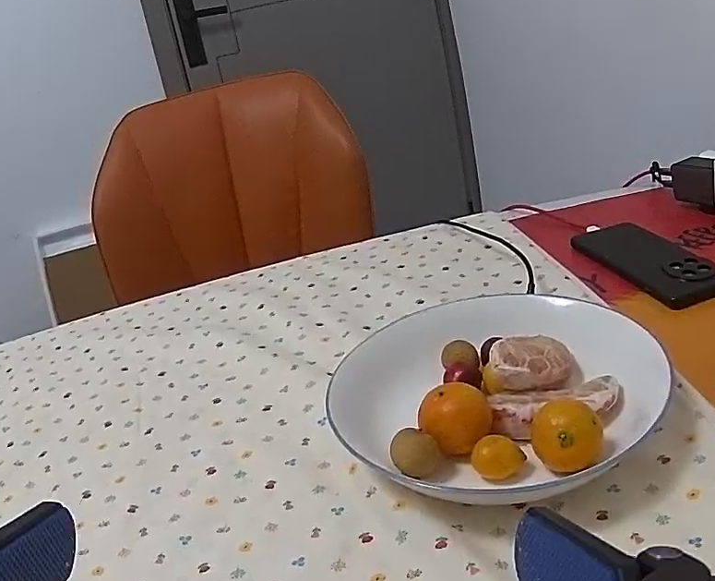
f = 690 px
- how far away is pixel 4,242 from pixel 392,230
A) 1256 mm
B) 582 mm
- A
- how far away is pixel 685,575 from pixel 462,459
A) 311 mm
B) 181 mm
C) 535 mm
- A
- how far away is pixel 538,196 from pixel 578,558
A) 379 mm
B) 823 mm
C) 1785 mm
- C
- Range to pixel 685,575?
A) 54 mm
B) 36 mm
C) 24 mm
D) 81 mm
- D
